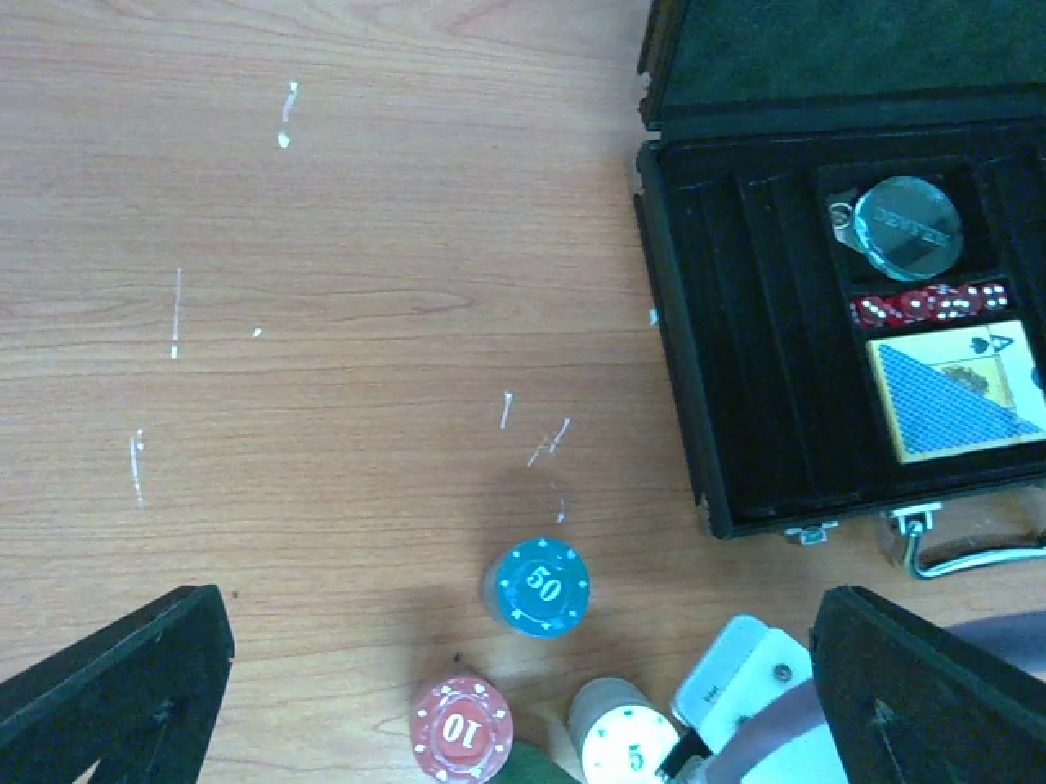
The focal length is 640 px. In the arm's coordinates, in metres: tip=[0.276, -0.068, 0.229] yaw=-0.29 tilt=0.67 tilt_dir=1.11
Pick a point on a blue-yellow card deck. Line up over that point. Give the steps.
Blue-yellow card deck: at (958, 394)
Spot straight below the gripper: (462, 568)
Error right in the image: about 0.252 m
Error up in the image: about 0.086 m
Image right, in the arm's axes = (cos(yaw), sin(yaw)) = (cos(-0.29), sin(-0.29)) = (0.958, -0.286)
Image up, in the arm's axes = (-sin(yaw), cos(yaw)) = (0.286, 0.958)
Move = error right * image right + error up * image up = 0.252 * (0.958, -0.286) + 0.086 * (0.286, 0.958) = (0.266, 0.010) m
Goal = tip + move = (0.276, -0.068) + (0.266, 0.010) = (0.542, -0.058) m
Length of the move = sqrt(0.266^2 + 0.010^2) = 0.266 m
Lined up to begin with (within 0.02 m)? 0.266 >= 0.02, so no
